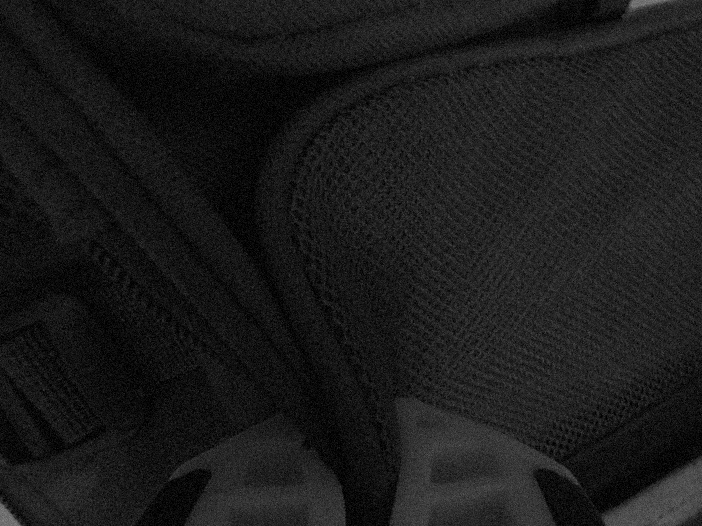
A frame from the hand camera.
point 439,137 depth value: 10 cm
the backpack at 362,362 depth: 7 cm
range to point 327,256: 8 cm
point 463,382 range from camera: 11 cm
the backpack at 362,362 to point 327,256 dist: 2 cm
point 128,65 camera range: 8 cm
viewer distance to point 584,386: 12 cm
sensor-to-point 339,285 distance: 8 cm
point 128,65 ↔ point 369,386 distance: 7 cm
